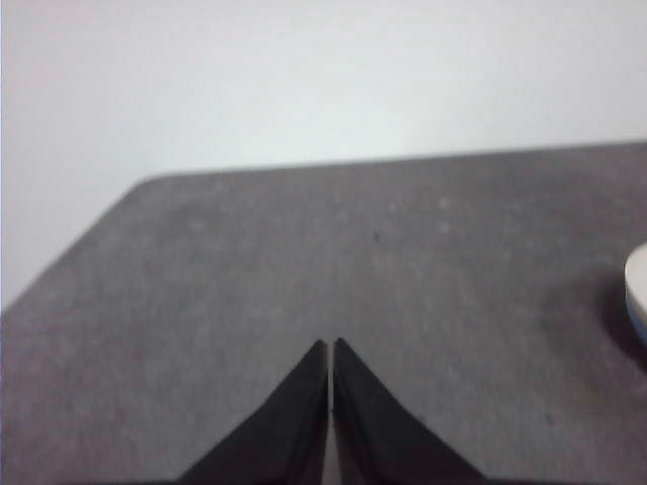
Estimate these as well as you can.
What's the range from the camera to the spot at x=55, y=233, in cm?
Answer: The depth is 75.7 cm.
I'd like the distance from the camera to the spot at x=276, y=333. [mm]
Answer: Estimated at 356 mm.
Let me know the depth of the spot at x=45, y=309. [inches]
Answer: Its depth is about 16.1 in.
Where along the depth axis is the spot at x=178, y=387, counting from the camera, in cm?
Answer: Roughly 31.2 cm from the viewpoint.
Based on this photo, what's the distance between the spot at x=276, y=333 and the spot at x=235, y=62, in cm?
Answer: About 46.3 cm, straight-line.
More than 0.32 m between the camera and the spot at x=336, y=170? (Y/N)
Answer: Y
